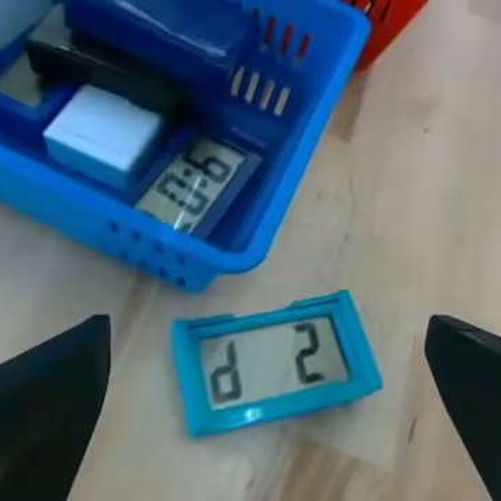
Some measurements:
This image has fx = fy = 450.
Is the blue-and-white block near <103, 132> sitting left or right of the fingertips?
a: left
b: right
a
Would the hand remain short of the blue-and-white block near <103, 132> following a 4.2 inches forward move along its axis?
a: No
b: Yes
a
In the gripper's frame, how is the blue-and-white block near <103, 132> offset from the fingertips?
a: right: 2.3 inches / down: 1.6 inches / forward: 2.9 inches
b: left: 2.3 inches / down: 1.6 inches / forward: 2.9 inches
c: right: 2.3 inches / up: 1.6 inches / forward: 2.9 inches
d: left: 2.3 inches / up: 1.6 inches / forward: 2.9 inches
d
